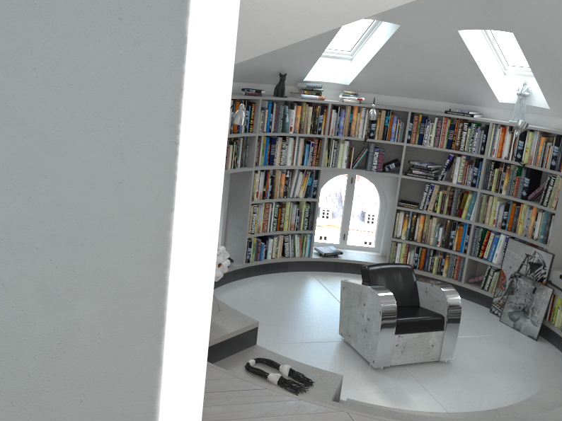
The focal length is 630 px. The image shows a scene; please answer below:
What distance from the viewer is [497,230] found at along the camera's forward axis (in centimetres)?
693

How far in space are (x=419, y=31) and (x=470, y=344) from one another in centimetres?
311

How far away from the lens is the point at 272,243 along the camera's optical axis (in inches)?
287

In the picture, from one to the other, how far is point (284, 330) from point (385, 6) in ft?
11.3

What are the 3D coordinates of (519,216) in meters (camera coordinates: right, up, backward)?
(2.55, -0.06, -6.79)

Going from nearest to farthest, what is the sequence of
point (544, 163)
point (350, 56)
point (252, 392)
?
point (252, 392) < point (544, 163) < point (350, 56)

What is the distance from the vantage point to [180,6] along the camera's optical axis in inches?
76.4

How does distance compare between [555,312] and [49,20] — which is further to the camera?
[555,312]

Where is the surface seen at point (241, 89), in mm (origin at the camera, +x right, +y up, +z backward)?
(-441, 1332, -6854)

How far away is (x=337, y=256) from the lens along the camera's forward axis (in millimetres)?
7691

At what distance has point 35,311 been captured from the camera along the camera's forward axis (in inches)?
80.9

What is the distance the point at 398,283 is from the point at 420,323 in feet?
1.70

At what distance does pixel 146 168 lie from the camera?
2.04m

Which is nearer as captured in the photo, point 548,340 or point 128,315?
point 128,315

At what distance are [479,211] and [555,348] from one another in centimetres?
167

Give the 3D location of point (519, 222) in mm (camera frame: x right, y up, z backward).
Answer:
(2552, -127, -6802)

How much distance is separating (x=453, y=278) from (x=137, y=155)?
236 inches

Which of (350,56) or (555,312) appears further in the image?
(350,56)

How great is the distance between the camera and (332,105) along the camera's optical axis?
24.5 ft

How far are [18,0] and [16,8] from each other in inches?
0.9

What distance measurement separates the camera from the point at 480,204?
7.11 meters

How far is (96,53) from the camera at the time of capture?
1.90m

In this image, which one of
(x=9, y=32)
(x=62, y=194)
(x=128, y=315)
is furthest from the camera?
(x=128, y=315)
